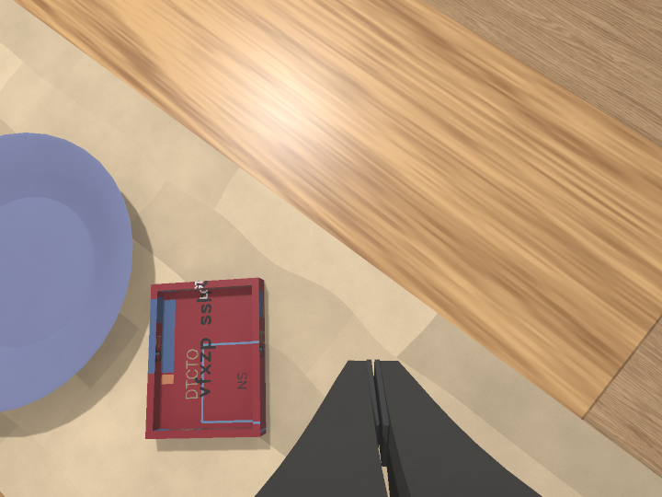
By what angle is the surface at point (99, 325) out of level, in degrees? 32
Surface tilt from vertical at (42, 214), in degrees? 90
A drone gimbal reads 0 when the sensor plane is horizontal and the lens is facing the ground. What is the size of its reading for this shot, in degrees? 14
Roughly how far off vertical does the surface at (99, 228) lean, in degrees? 66
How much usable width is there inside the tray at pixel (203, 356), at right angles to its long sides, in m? 0.06
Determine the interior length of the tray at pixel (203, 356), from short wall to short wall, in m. 0.09
